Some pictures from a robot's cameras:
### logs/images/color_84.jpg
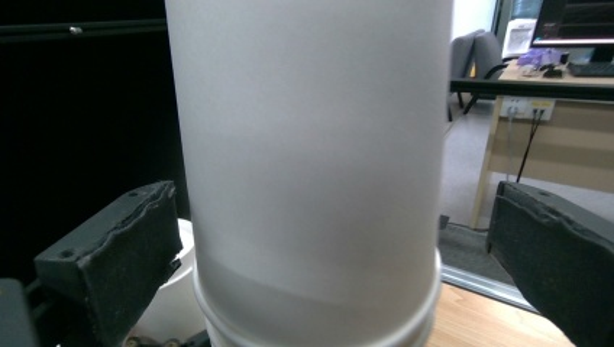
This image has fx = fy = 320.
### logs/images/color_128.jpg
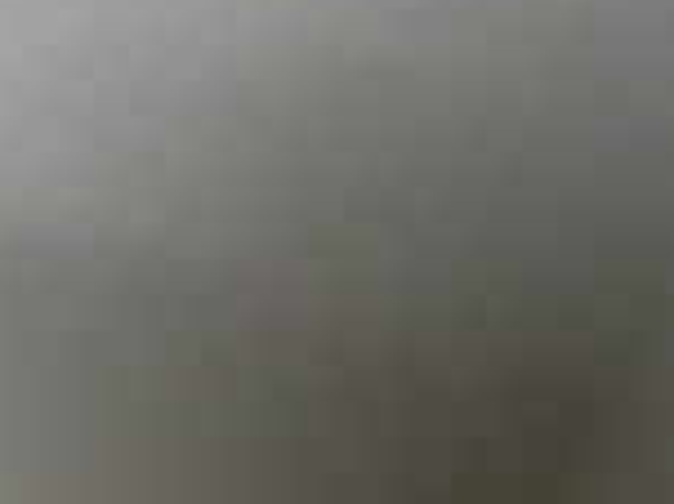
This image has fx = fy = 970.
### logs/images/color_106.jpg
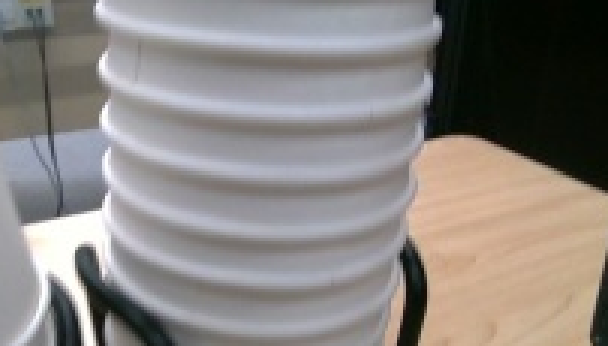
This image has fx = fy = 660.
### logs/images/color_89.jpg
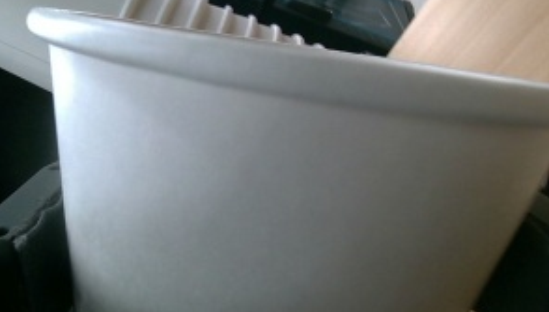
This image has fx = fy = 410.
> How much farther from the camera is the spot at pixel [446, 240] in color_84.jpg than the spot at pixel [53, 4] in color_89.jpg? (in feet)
4.5 feet.
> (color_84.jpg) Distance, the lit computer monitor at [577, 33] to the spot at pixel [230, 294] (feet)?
6.0 feet.
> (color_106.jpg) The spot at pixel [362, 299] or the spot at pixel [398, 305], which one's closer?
The spot at pixel [362, 299].
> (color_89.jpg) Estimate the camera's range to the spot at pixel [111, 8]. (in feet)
0.6 feet.
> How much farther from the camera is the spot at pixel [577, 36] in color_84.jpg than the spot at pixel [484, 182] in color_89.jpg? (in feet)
4.2 feet.
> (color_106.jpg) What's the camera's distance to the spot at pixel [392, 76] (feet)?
0.5 feet.
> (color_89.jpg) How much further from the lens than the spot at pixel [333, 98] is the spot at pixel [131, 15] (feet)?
0.5 feet.
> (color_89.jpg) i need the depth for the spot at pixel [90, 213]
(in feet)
0.2 feet.
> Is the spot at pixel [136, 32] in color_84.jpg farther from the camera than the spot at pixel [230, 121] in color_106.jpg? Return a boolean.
True
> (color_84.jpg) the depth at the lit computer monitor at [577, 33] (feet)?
4.4 feet.
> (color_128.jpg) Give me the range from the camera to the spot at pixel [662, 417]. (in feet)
0.2 feet.
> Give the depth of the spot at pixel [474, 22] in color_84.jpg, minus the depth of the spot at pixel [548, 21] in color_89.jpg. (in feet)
12.4 feet.
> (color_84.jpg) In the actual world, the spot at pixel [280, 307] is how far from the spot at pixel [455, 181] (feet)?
7.3 feet.
